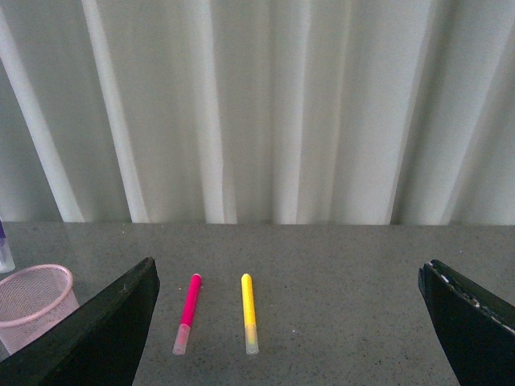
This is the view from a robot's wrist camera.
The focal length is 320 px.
Could you work out how far sideways the hand has to go to line up with the cup at 35,293?
left: 27.8cm
Give the two-axis move, ignoring depth, that centers the gripper on the yellow marker at 248,312.
left: 2.2cm / down: 28.3cm
Shift needed to aim at the pink pen at 187,312, excluding any forward motion?
left: 10.5cm / down: 28.6cm
Looking through the gripper camera, what's the vertical distance between the gripper's aim line and the cup at 35,293?
down: 22.5cm
